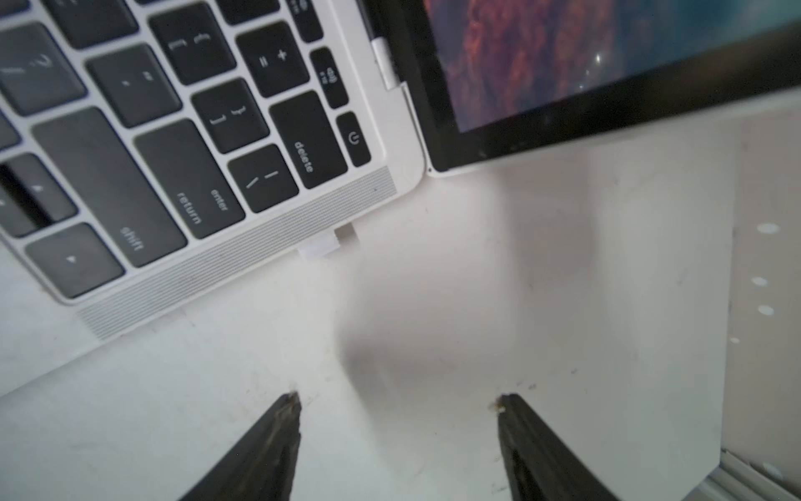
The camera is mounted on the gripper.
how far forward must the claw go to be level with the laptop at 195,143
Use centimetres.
Looks like 2.9 centimetres.

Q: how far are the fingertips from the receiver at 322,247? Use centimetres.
Something like 6.1 centimetres.

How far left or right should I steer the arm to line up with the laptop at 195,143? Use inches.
2.6 inches to the left or so.

